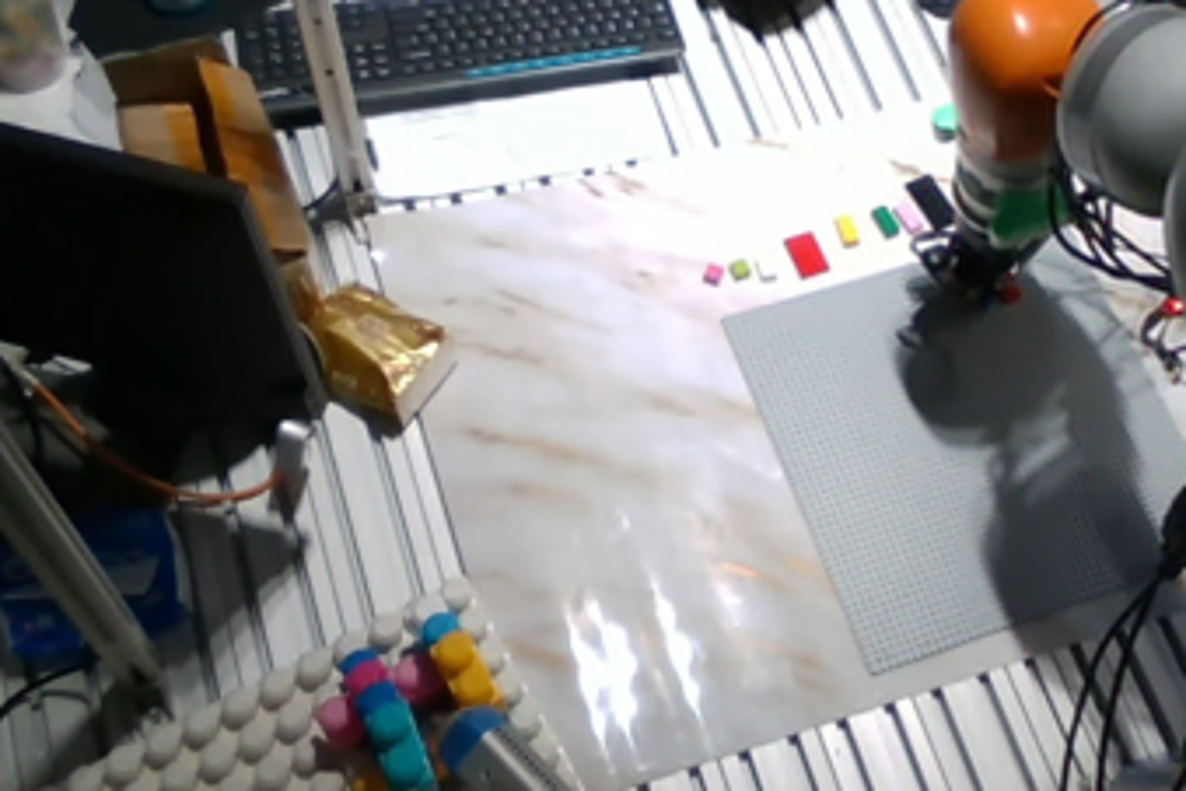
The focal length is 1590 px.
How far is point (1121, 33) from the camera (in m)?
1.03
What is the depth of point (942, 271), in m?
1.47
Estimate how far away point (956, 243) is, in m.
1.46
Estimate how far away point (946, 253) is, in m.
1.47
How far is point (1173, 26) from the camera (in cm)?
100.6
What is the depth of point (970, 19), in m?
1.18
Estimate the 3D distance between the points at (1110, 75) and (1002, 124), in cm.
19.7
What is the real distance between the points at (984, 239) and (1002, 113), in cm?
23.8
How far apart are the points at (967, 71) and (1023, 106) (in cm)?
5.2
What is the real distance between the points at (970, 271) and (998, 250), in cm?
7.3
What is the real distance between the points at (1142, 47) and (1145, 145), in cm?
6.5
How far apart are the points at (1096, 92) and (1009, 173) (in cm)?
26.7
